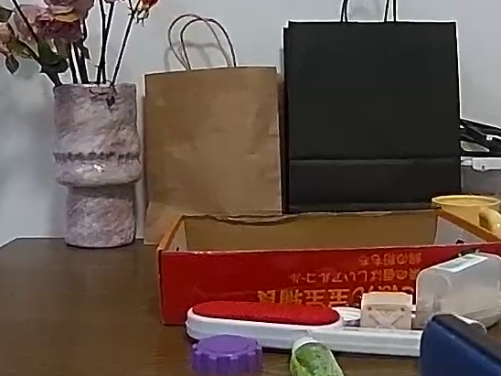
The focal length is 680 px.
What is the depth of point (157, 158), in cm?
105.1
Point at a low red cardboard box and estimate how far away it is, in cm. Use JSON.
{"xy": [327, 259], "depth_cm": 60.1}
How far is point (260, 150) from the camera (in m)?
1.010
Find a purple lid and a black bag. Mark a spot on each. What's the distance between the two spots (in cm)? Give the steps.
Purple lid: pixel (220, 353), depth ~ 49.5 cm
Black bag: pixel (373, 114), depth ~ 96.0 cm
Gap across the image ~ 30.8 cm
Depth gap = 96.0 - 49.5 = 46.5 cm
Straight-line distance = sqrt(gap across the image**2 + depth gap**2) = sqrt(30.8**2 + 46.5**2) = 55.8 cm
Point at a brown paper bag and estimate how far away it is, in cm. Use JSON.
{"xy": [210, 123], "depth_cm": 102.8}
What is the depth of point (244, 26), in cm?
107.6
